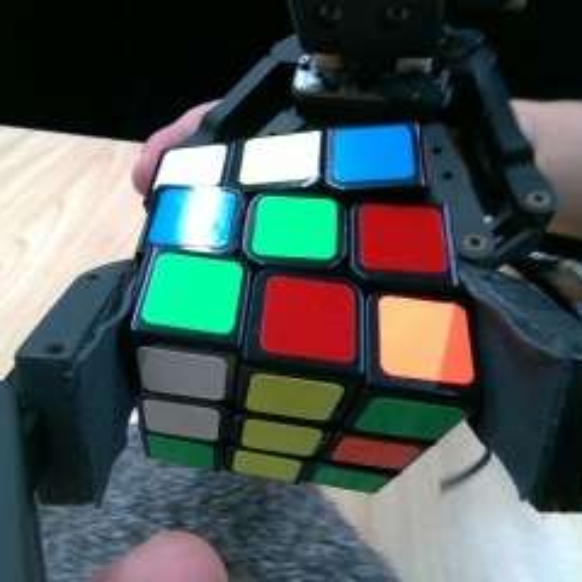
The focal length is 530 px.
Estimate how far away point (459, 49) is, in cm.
16.1
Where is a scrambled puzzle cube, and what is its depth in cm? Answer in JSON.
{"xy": [304, 335], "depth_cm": 8.4}
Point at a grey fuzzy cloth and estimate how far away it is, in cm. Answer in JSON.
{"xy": [277, 532], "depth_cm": 18.4}
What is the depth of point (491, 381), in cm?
7.9
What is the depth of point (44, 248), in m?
0.358
